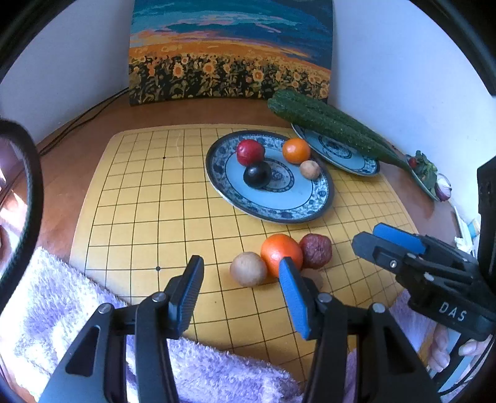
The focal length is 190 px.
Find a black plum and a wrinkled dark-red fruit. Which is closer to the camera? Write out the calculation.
Black plum: pixel (257, 174), depth ~ 18.1 cm
Wrinkled dark-red fruit: pixel (316, 250), depth ~ 13.9 cm
Comparison: 13.9 < 18.1
Answer: wrinkled dark-red fruit
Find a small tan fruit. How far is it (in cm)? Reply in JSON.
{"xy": [310, 170], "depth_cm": 20.6}
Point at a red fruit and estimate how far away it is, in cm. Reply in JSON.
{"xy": [250, 152], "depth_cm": 19.4}
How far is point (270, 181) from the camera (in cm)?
19.0
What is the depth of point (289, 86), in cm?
37.9
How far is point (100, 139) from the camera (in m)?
0.228
